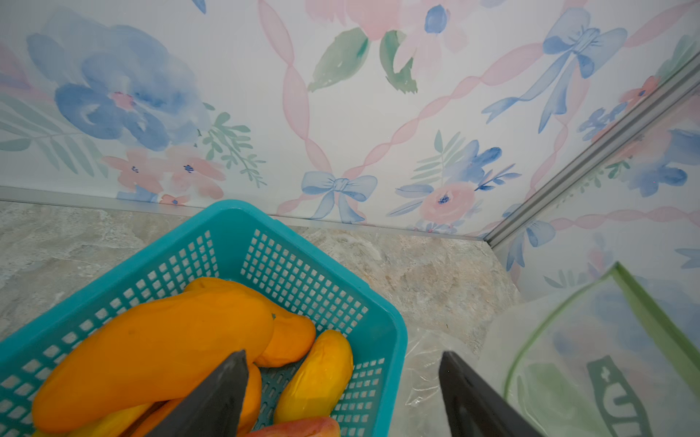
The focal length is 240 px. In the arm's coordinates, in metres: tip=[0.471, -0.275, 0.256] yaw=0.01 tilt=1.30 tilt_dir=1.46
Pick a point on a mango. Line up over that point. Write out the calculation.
Mango: pixel (314, 389)
Going straight down, the gripper lands: below the image
Error right in the image ≈ 0.046 m
Error up in the image ≈ 0.038 m
Image right, in the arm's axes = (cos(yaw), sin(yaw)) = (cos(0.01), sin(0.01)) = (1.000, 0.010)
Image up, in the arm's axes = (-sin(yaw), cos(yaw)) = (-0.010, 1.000)
Move = error right × image right + error up × image up = 0.046 × (1.000, 0.010) + 0.038 × (-0.010, 1.000) = (0.046, 0.038) m
Goal = tip + move = (0.471, -0.275) + (0.046, 0.038) = (0.517, -0.237) m
Distance to move = √(0.046² + 0.038²) = 0.060 m
Lined up already (within 0.02 m)? 0.060 ≥ 0.02, so no
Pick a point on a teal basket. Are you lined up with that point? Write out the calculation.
Teal basket: pixel (229, 243)
Going straight down, the gripper lands: below the image
Error right in the image ≈ -0.081 m
Error up in the image ≈ 0.171 m
Image right, in the arm's axes = (cos(yaw), sin(yaw)) = (cos(0.01), sin(0.01)) = (1.000, 0.010)
Image up, in the arm's axes = (-sin(yaw), cos(yaw)) = (-0.010, 1.000)
Move = error right × image right + error up × image up = -0.081 × (1.000, 0.010) + 0.171 × (-0.010, 1.000) = (-0.083, 0.170) m
Goal = tip + move = (0.471, -0.275) + (-0.083, 0.170) = (0.388, -0.105) m
Distance to move = √((-0.083)² + 0.170²) = 0.189 m
Lined up (within 0.02 m)? 0.189 ≥ 0.02, so no
